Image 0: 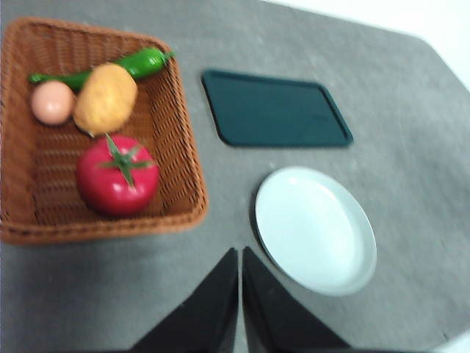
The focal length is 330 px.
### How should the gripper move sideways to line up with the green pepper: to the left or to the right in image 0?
left

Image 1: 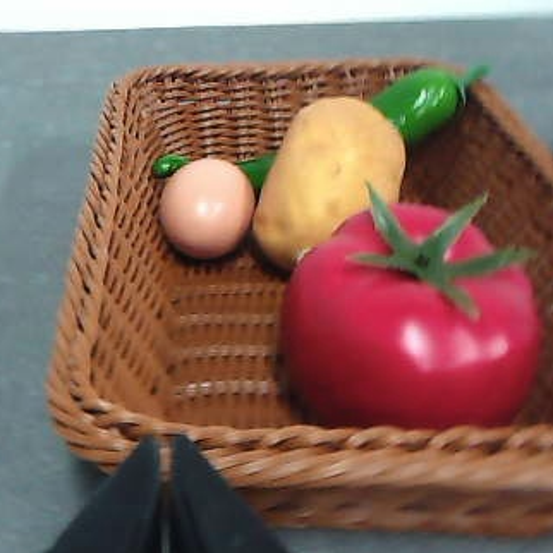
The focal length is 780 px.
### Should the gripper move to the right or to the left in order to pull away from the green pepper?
left

